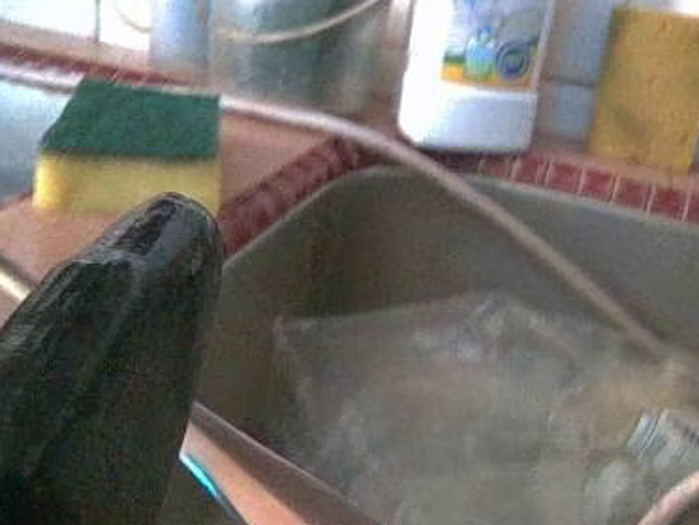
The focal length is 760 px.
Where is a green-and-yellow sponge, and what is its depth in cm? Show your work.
Location: (124, 142)
Endpoints: (40, 145), (217, 145)
Size in the image = 217 - 40 = 177 px
True size ~ 6.5 cm
Depth = focal length * true size / size in the image = 760 * 6.5 / 177 = 27.9 cm
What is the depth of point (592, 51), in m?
0.481
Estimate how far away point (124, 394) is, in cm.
6.8
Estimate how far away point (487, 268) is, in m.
0.425
